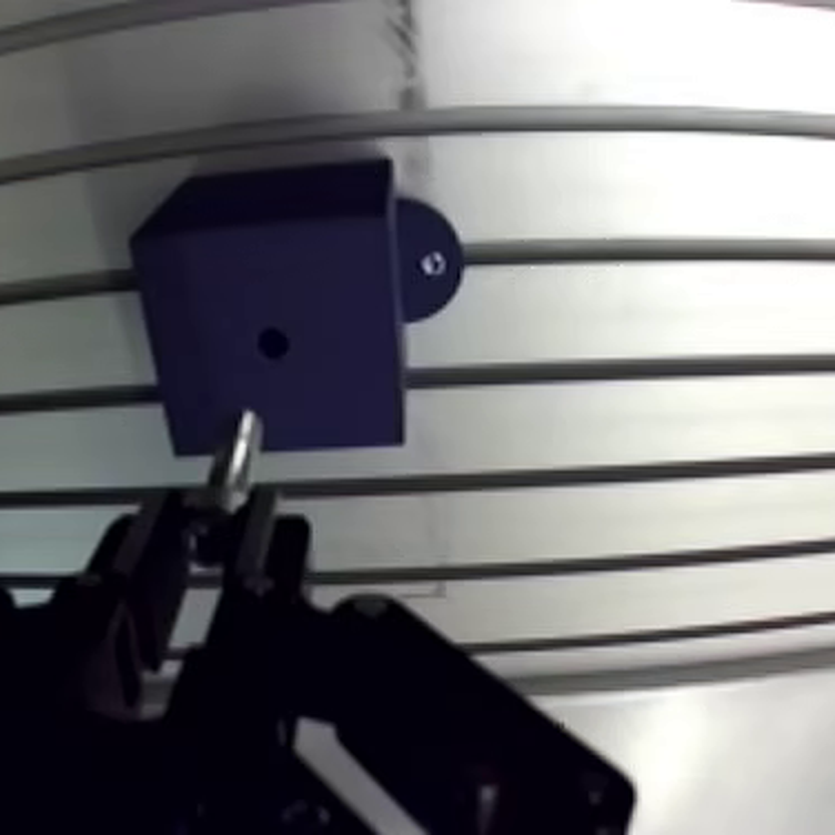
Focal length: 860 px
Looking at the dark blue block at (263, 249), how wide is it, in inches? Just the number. 2.9
